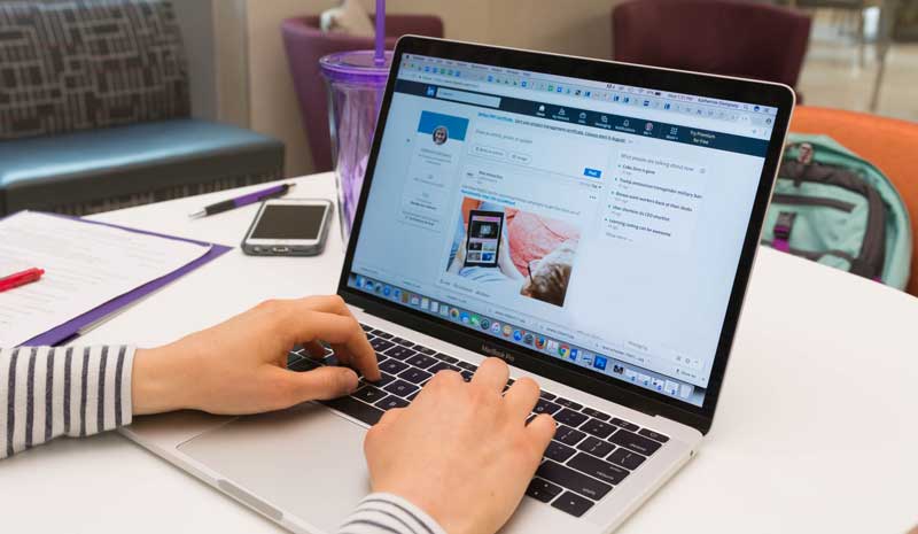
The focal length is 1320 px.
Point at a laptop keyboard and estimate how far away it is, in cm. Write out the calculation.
Location: (562, 463)
Edges: (290, 353), (638, 466)
Apparent size = sqrt((638 - 290)**2 + (466 - 353)**2) = 366 px
Real size ~ 24.7 cm
Distance = focal length * real size / apparent size = 1320 * 24.7 / 366 = 89.1 cm
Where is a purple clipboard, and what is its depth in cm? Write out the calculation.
Location: (127, 296)
Edges: (24, 345), (224, 246)
Apparent size = sqrt((224 - 24)**2 + (345 - 246)**2) = 223 px
Real size ~ 17.3 cm
Distance = focal length * real size / apparent size = 1320 * 17.3 / 223 = 102.4 cm
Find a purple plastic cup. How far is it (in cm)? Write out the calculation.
Location: (354, 120)
Edges: (344, 239), (356, 51)
Apparent size = sqrt((356 - 344)**2 + (239 - 51)**2) = 188 px
Real size ~ 16.9 cm
Distance = focal length * real size / apparent size = 1320 * 16.9 / 188 = 118.7 cm
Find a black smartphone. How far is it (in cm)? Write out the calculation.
Location: (289, 227)
Edges: (242, 241), (331, 216)
Apparent size = sqrt((331 - 242)**2 + (241 - 216)**2) = 92 px
Real size ~ 8.4 cm
Distance = focal length * real size / apparent size = 1320 * 8.4 / 92 = 120.5 cm
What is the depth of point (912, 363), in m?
1.027
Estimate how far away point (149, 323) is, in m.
1.045
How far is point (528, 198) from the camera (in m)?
0.974
